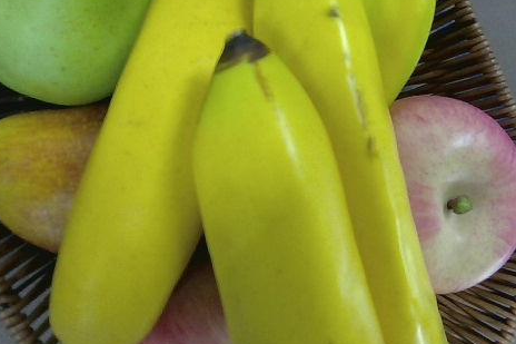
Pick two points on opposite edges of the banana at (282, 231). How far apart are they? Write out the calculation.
Real size ≈ 3.7 cm
Endpoints: (210, 252), (347, 214)
Apparent size = √((347 − 210)² + (252 − 214)²) = 142 px
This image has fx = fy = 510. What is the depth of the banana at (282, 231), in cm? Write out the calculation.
Distance from the camera = focal length × real size ÷ apparent size = 510 × 3.7 ÷ 142 = 13.3 cm
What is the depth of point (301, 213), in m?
0.13
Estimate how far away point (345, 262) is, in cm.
13.2
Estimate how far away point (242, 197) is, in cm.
12.6
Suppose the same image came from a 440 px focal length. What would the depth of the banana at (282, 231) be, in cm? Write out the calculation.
Distance from the camera = focal length × real size ÷ apparent size = 440 × 3.7 ÷ 142 = 11.5 cm
